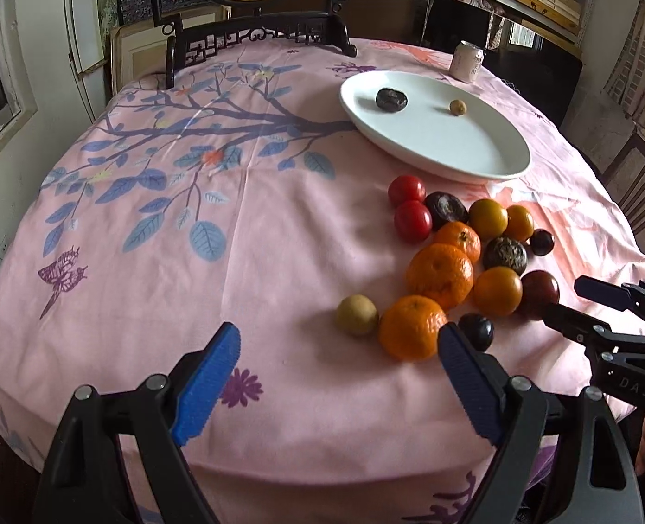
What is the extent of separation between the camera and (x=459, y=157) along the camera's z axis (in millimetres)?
284

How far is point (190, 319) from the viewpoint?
0.560ft

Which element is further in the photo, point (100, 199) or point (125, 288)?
point (100, 199)

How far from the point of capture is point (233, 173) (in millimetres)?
249

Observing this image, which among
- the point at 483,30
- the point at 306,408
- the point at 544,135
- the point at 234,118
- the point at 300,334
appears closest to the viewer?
the point at 306,408

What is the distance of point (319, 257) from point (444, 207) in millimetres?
112

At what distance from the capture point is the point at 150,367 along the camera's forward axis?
0.149 metres

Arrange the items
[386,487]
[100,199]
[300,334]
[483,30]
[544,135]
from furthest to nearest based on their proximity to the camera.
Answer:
1. [483,30]
2. [544,135]
3. [100,199]
4. [300,334]
5. [386,487]

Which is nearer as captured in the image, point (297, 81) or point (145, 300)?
point (145, 300)

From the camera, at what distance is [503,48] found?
164.0 cm

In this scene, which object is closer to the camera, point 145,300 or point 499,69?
point 145,300

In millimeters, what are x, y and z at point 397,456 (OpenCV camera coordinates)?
(36, 99, 117)

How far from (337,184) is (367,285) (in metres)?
0.103

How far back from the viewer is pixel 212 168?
0.832ft

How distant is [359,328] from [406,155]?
16.3 cm

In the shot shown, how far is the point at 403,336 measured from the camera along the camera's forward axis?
14.5cm

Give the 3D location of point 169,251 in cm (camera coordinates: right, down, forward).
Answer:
(-11.9, -0.7, 19.8)

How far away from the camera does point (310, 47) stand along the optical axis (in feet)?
1.633

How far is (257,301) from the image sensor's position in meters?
0.183

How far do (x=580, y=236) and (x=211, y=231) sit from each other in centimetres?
39.8

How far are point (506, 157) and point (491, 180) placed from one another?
10.8 cm

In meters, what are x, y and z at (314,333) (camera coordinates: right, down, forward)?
(-0.005, 0.044, 0.174)

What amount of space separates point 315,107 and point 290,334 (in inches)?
11.15
